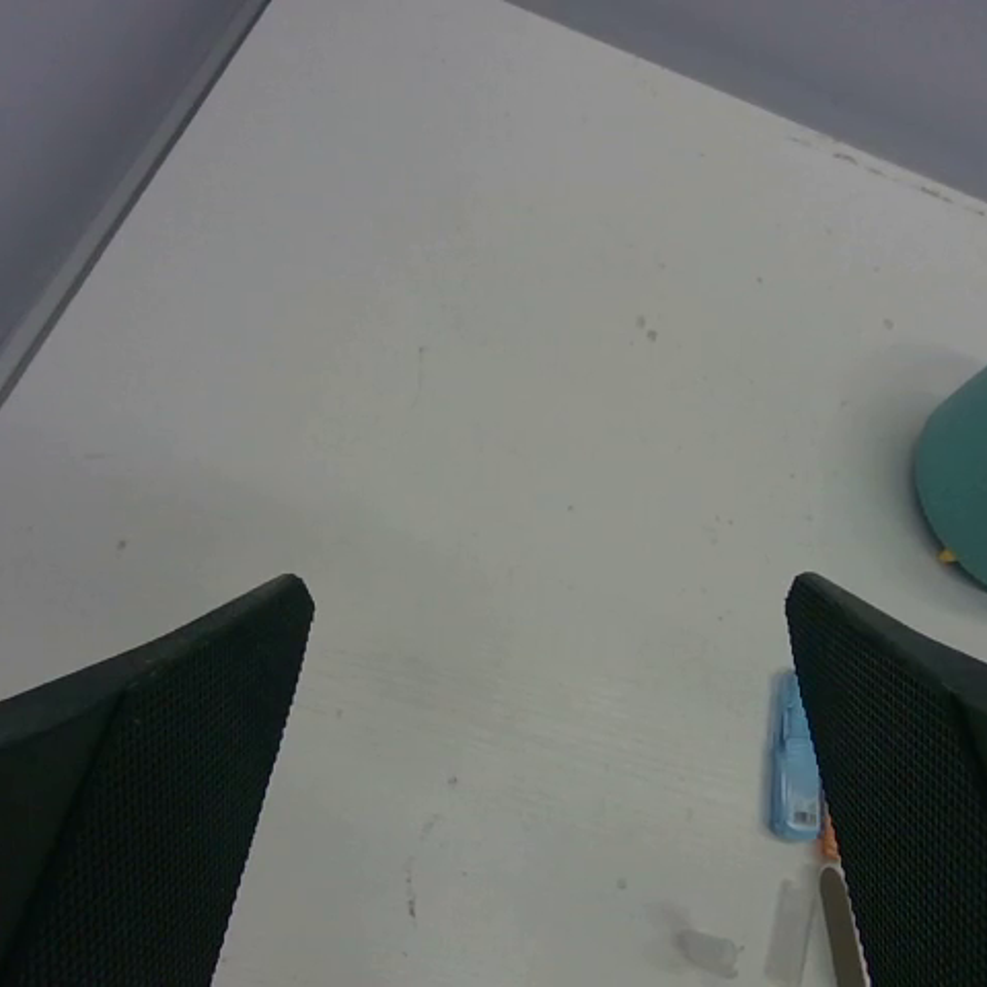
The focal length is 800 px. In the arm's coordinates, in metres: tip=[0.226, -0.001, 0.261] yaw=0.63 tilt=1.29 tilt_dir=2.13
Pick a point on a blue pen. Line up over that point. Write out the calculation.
Blue pen: at (796, 782)
Spot straight below the gripper: (431, 780)
Offset right in the picture ≈ 0.179 m
Offset up in the picture ≈ 0.002 m
Picture right, in the arm's axes = (cos(yaw), sin(yaw)) = (cos(0.63), sin(0.63)) = (0.808, 0.589)
Picture up, in the arm's axes = (-sin(yaw), cos(yaw)) = (-0.589, 0.808)
Move = offset right · picture right + offset up · picture up = 0.179 · (0.808, 0.589) + 0.002 · (-0.589, 0.808) = (0.143, 0.107) m
New position = tip + move = (0.226, -0.001) + (0.143, 0.107) = (0.369, 0.106) m
Length of the move = √(0.143² + 0.107²) = 0.179 m
Lined up before moving (within 0.02 m)? 0.179 ≥ 0.02, so no
